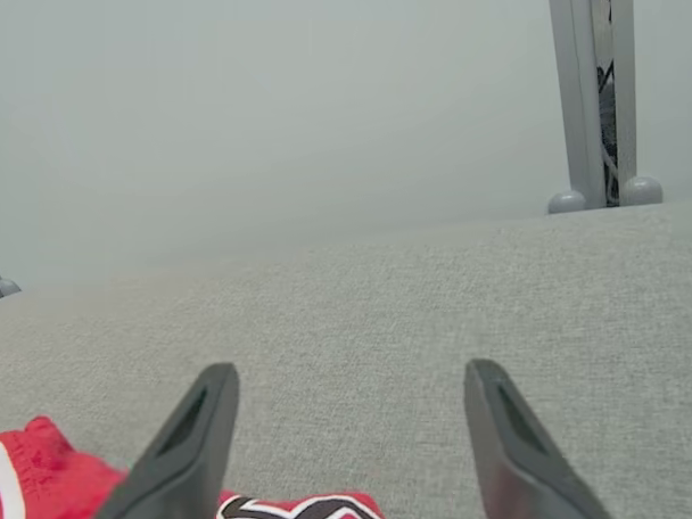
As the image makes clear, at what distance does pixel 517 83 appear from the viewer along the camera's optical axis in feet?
1.896

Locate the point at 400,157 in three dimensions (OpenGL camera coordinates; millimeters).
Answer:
(60, 114, -654)

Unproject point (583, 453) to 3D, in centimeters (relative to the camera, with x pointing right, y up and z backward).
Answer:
(8.2, -6.7, -18.7)

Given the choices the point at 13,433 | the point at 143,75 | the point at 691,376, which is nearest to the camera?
the point at 691,376

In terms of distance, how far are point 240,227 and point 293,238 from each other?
76mm

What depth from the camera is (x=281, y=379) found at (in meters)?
0.275

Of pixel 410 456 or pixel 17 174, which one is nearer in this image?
pixel 410 456

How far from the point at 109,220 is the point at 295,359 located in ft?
2.153

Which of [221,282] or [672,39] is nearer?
[221,282]

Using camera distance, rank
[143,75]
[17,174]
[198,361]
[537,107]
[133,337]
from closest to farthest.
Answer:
[198,361]
[133,337]
[537,107]
[143,75]
[17,174]

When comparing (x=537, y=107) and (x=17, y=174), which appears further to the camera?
(x=17, y=174)

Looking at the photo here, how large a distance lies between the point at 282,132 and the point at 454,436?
52.9 cm

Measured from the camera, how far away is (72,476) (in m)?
0.221

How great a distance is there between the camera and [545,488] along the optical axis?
0.243 feet

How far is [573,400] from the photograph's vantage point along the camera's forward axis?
0.685ft

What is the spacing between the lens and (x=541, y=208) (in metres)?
0.640

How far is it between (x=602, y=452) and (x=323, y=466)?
0.340ft

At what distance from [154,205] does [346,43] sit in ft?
1.197

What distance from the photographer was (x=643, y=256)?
28.1cm

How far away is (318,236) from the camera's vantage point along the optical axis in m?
0.748

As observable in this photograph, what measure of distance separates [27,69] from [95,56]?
111 millimetres

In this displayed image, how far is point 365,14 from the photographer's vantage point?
585 millimetres

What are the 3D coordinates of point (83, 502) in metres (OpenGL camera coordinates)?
(-0.100, -0.092, -0.203)
